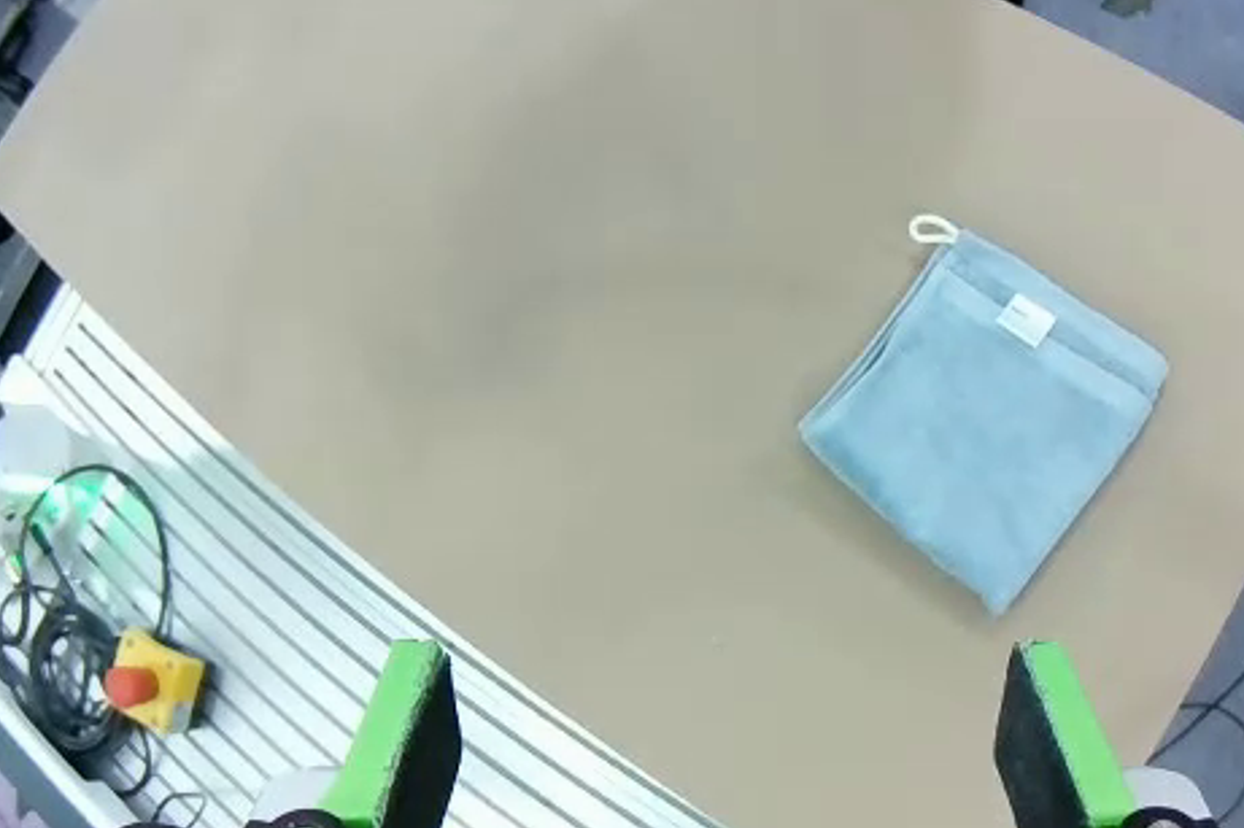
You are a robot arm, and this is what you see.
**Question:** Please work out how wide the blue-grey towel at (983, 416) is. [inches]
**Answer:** 6.6 inches

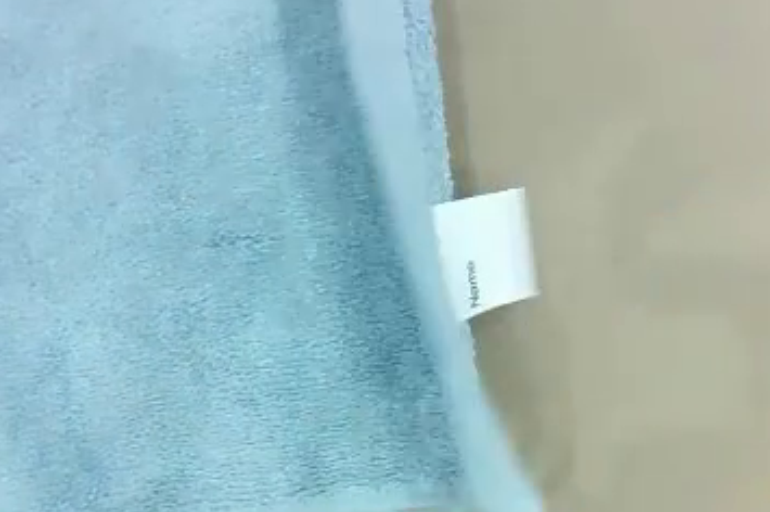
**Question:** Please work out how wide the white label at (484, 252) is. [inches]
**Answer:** 1.0 inches

